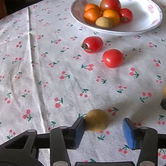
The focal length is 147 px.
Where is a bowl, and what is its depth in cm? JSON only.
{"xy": [144, 13], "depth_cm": 27.4}
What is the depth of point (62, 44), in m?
0.232
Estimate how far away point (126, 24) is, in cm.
25.3
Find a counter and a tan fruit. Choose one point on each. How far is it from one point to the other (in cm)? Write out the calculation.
Counter: at (6, 76), depth: about 19.2 cm
Tan fruit: at (96, 120), depth: about 14.6 cm
Gap in the image plane: about 15.2 cm
Depth gap = 19.2 - 14.6 = 4.6 cm
Straight-line distance = sqrt(gap in the image plane^2 + depth gap^2) = sqrt(15.2^2 + 4.6^2) = 15.9 cm
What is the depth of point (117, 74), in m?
0.201
